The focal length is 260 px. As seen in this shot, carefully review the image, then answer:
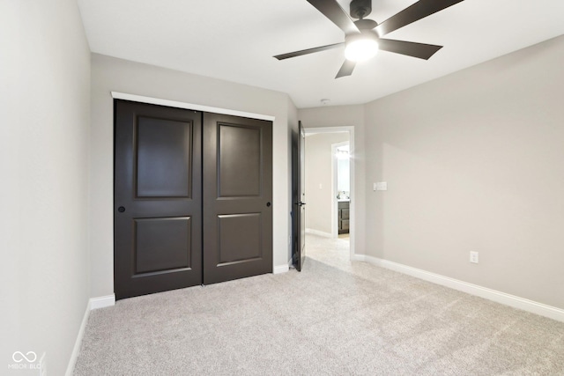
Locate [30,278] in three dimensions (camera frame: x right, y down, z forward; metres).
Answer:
(-0.96, 0.35, 1.01)

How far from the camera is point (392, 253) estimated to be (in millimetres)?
3689

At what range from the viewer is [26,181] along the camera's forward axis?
0.99m

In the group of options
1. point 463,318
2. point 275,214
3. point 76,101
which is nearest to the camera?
point 76,101

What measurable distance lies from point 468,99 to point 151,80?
11.1 feet

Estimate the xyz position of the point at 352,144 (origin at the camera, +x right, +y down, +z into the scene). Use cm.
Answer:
(111, -67, 413)

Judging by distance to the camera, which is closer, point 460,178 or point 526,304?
point 526,304

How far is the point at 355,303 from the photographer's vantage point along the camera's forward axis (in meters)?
2.55

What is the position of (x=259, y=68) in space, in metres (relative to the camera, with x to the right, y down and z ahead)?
(-0.24, -1.30, 2.87)

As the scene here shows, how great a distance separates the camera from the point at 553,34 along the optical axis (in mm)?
2252

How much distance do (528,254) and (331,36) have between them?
2667 mm

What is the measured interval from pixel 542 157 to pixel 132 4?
11.8 ft

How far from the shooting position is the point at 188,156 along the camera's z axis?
293 centimetres

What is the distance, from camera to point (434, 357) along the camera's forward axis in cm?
173

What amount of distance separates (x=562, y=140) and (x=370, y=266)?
96.2 inches

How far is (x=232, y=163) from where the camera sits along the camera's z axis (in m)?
3.21

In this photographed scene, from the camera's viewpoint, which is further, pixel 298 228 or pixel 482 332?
pixel 298 228

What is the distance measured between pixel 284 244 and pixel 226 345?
181 centimetres

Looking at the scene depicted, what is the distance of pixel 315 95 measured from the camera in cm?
371

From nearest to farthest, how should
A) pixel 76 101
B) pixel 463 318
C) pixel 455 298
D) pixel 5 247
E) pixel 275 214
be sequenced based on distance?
1. pixel 5 247
2. pixel 76 101
3. pixel 463 318
4. pixel 455 298
5. pixel 275 214

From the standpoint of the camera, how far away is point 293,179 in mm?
3980

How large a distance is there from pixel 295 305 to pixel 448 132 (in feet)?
8.41

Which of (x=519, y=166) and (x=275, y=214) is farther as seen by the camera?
(x=275, y=214)
